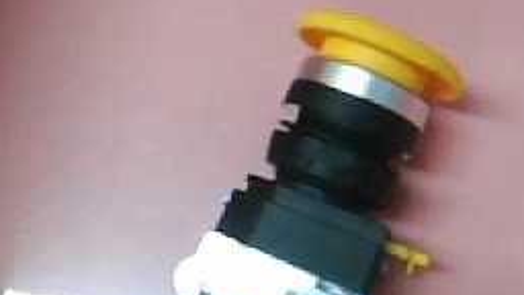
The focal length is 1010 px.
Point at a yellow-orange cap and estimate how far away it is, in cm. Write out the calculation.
Position in the image: (355, 37)
Opposite edges: (302, 18), (463, 84)
Size in the image = sqrt((463 - 302)^2 + (84 - 18)^2) = 174 px
Physical size ≈ 3.7 cm
Depth = focal length * physical size / size in the image = 1010 * 3.7 / 174 = 21.5 cm
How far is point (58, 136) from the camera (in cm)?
23.7
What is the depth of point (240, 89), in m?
0.24
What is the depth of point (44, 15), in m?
0.25
